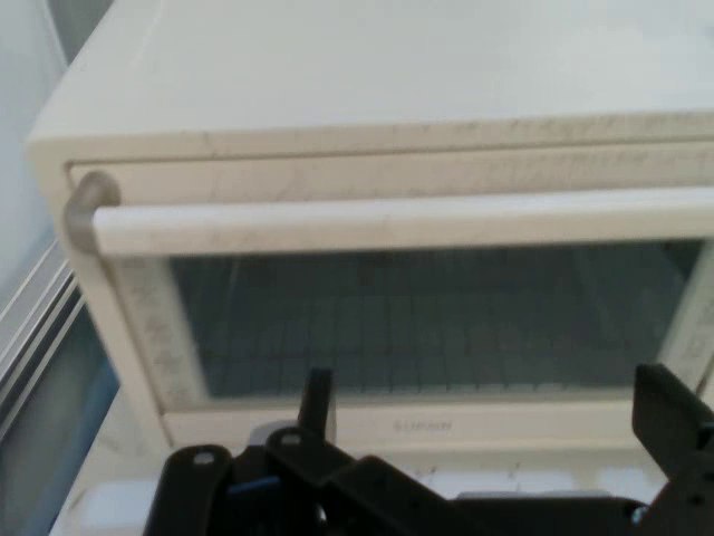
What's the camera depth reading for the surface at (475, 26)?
roughly 431mm
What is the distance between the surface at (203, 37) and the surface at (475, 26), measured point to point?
roughly 173mm
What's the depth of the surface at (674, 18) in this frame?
roughly 426mm
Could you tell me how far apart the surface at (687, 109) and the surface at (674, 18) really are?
roughly 110mm
